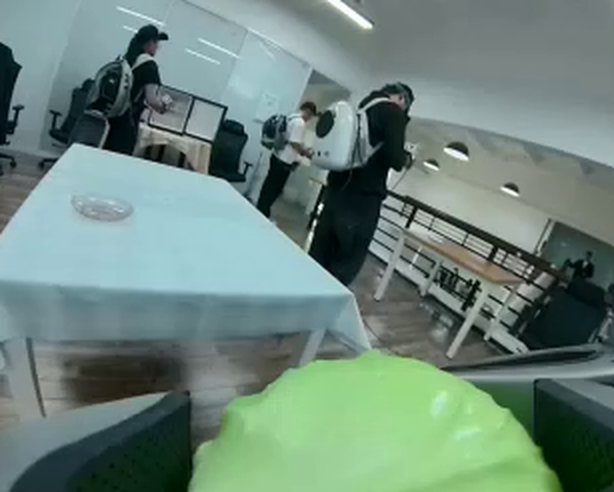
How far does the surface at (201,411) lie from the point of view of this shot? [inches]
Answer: Approximately 46 inches
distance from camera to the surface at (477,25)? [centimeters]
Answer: Approximately 323 centimeters
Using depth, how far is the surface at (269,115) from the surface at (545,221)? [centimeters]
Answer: Approximately 441 centimeters
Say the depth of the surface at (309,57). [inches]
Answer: Approximately 172 inches
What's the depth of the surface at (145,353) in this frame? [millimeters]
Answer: Approximately 1364 millimeters
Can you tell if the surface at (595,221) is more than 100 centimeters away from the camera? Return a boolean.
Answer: True
